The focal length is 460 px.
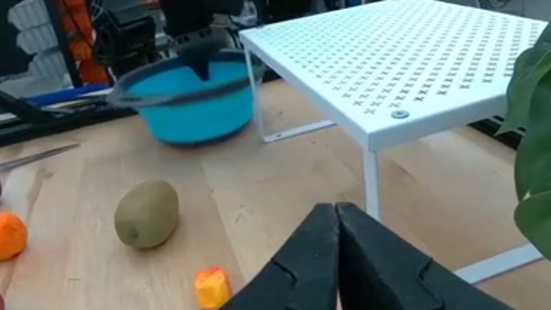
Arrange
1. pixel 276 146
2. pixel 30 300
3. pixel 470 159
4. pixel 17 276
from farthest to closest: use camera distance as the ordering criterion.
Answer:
pixel 276 146 → pixel 470 159 → pixel 17 276 → pixel 30 300

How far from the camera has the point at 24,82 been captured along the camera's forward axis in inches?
149.43

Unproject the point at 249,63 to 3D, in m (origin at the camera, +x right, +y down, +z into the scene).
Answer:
(-0.029, -0.103, 0.518)

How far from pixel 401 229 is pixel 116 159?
0.378 metres

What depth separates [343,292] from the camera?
0.090m

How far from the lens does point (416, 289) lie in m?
0.064

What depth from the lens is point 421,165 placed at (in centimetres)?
46.3

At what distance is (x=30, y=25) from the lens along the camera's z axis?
2558mm

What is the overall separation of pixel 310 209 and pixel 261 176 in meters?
0.088

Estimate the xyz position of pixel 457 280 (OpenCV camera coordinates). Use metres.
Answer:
(0.027, 0.019, 0.068)

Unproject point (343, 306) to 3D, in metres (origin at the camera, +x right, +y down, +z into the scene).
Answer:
(0.014, 0.030, 0.093)

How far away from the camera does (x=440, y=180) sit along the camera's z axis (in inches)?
17.09

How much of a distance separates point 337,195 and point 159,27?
0.431 metres

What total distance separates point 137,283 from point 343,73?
0.755 ft

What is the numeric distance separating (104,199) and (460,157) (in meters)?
0.378

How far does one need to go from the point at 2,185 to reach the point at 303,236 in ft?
1.964

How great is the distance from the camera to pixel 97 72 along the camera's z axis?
8.855ft

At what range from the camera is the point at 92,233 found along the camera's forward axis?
44.7 cm

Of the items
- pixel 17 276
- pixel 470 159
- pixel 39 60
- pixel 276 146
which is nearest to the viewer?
pixel 17 276

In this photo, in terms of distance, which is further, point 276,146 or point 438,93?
point 276,146

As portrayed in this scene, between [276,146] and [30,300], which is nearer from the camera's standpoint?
[30,300]

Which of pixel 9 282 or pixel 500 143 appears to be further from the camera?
pixel 500 143

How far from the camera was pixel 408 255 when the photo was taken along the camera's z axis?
0.076 meters
